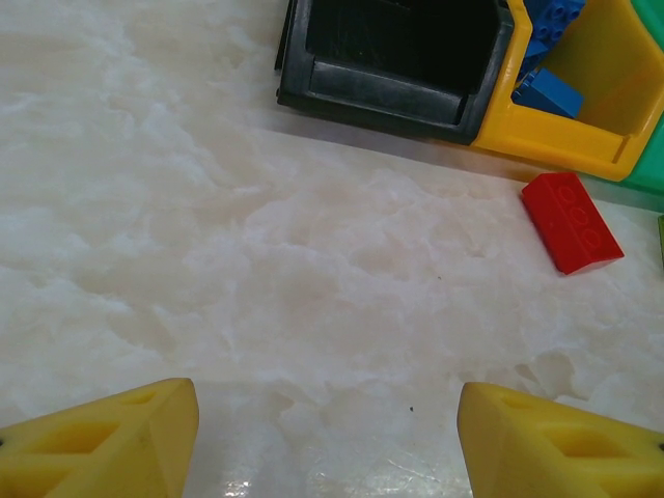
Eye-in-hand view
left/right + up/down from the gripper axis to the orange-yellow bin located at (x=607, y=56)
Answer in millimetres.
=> You'd move 202 millimetres to the right and 71 millimetres up.
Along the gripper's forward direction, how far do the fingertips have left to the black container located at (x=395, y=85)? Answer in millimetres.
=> 176 millimetres along the approach axis.
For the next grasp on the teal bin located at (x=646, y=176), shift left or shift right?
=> Looks like right.
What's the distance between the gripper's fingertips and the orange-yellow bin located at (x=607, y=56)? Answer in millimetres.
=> 334 millimetres away.
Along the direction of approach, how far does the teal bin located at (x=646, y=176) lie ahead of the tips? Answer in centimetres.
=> 20.9 centimetres from the fingertips.
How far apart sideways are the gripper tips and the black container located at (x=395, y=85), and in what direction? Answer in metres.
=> 0.037 metres to the right, approximately.
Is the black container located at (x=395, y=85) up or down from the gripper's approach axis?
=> For pointing at the black container located at (x=395, y=85), the required vertical shift in gripper coordinates is up.
